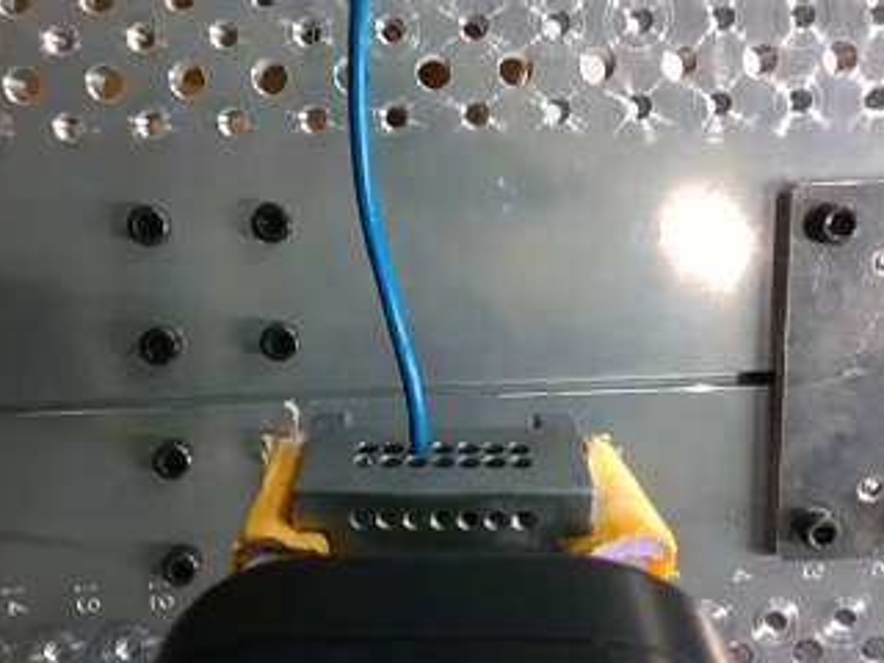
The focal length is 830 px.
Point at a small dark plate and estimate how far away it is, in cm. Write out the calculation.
Position in the image: (877, 368)
Edge pixels: (861, 555), (883, 180)
Span in pixels = √((883 − 861)² + (555 − 180)²) = 376 px
True span ≈ 9.9 cm
Depth = focal length × true span / span in pixels = 830 × 9.9 / 376 = 21.9 cm
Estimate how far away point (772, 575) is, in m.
0.232
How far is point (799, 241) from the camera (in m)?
0.211
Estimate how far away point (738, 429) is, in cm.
22.4
